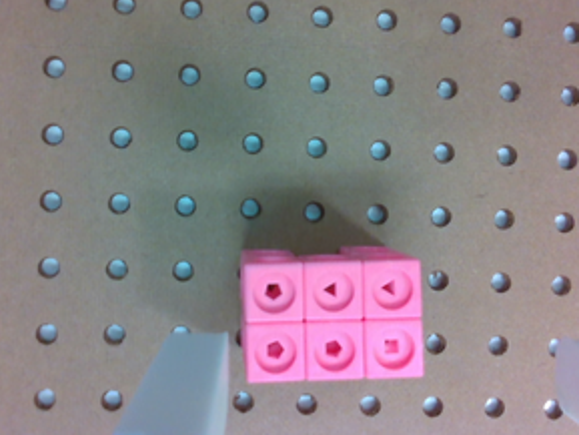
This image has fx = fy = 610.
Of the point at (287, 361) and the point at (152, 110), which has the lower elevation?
The point at (152, 110).
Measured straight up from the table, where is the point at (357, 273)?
4.0 centimeters.
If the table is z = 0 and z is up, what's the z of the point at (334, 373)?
4.1 centimeters.
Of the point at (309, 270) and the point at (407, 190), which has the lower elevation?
The point at (407, 190).
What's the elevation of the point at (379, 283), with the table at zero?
3.8 centimeters.
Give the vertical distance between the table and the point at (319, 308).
4.0 centimeters.
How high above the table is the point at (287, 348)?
3.9 centimeters.
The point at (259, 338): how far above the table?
4.0 centimeters.
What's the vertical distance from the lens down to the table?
24.0 centimeters.
